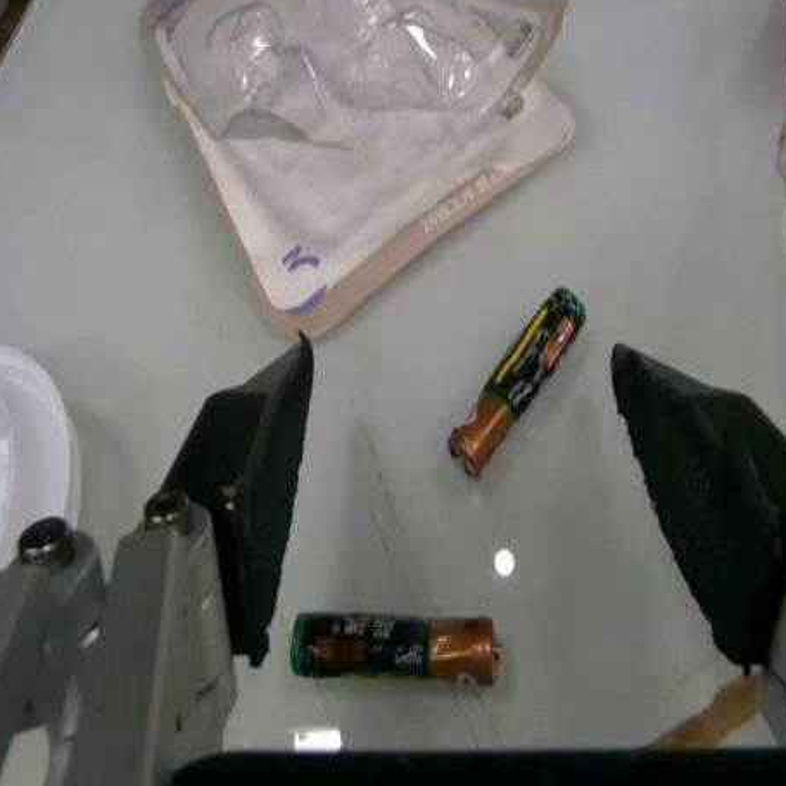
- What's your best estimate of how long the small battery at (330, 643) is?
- 42 millimetres
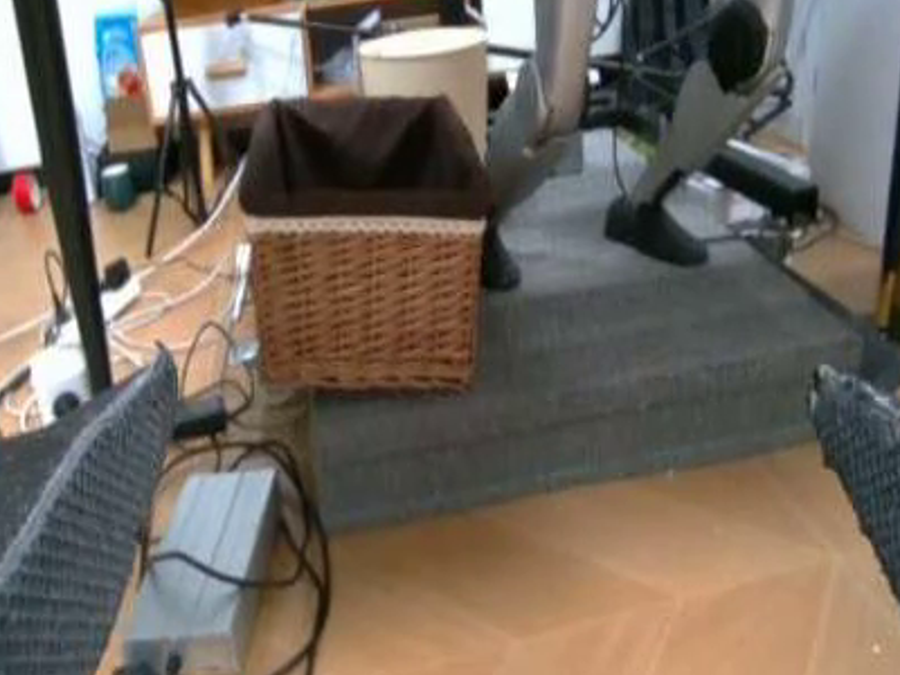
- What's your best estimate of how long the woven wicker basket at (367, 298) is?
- 291 millimetres
